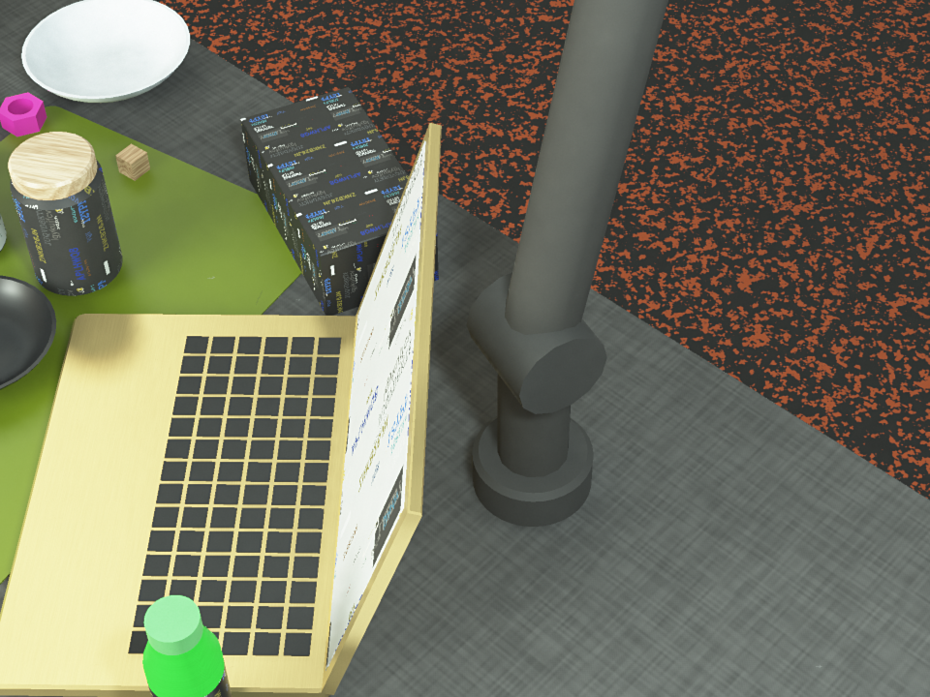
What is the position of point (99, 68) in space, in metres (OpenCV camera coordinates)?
(-0.311, -0.239, 1.406)

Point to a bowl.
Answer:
(106,49)

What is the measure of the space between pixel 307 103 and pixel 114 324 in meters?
0.233

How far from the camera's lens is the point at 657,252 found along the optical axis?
246.9cm

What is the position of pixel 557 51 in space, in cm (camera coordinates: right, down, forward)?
(15.7, -50.3, 279.6)

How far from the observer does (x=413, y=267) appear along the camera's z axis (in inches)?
39.33

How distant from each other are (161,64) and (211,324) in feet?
1.047

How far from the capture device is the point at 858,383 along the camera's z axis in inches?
90.12

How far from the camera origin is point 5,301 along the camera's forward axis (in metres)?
1.212

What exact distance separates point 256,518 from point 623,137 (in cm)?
36.7

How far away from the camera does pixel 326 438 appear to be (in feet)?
3.672

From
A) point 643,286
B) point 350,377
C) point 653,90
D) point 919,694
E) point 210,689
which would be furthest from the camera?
point 653,90

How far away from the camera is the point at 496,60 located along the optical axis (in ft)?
9.129

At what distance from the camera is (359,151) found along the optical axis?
1240mm

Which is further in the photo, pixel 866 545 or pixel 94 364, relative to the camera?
pixel 94 364

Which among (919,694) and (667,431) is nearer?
(919,694)

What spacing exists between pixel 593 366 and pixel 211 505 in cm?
27.5

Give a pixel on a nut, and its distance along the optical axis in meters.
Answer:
(22, 114), 1.345 meters

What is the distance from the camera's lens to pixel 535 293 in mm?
952
